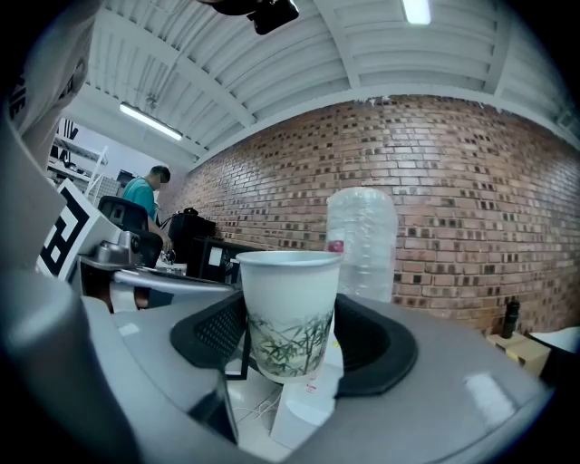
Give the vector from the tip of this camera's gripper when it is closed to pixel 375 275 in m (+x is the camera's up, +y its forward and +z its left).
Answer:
(-0.077, 0.227, -0.243)

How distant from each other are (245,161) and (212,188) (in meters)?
0.671

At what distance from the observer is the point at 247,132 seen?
1.610 meters

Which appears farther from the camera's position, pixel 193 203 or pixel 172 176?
pixel 172 176

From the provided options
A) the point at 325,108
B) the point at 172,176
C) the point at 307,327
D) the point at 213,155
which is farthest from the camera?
the point at 172,176

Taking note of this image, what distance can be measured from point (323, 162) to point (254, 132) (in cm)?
119.9

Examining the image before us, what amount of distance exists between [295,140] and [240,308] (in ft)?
4.360

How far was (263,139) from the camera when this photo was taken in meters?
1.368

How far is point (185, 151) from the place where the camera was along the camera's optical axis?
245.0cm

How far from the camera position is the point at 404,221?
1.946ft

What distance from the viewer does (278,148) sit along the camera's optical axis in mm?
1190

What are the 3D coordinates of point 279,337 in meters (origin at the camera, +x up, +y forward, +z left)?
(-0.057, 0.061, 0.006)

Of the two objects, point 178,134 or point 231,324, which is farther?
point 178,134

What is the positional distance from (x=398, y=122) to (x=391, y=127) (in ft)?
0.260

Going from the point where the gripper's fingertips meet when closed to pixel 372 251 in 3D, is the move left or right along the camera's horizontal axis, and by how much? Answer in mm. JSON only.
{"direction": "right", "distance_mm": 238}

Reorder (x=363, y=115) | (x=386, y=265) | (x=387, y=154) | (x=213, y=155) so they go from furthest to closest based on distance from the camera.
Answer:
(x=213, y=155) > (x=363, y=115) > (x=387, y=154) > (x=386, y=265)

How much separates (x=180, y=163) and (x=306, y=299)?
3815mm

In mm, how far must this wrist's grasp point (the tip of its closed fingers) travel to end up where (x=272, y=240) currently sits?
898

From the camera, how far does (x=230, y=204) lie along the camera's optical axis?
1378 millimetres

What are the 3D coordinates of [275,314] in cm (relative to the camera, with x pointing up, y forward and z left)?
(-4.3, 6.1, 0.8)

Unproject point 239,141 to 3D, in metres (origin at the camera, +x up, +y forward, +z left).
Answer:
(1.223, 1.658, 0.715)

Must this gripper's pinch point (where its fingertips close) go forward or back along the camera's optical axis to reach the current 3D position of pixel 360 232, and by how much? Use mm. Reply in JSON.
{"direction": "forward", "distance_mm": 263}

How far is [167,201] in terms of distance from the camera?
3.462 metres

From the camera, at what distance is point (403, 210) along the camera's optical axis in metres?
0.605

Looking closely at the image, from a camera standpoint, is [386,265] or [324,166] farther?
[324,166]

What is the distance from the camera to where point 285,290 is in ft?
0.196

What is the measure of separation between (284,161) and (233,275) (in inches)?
38.52
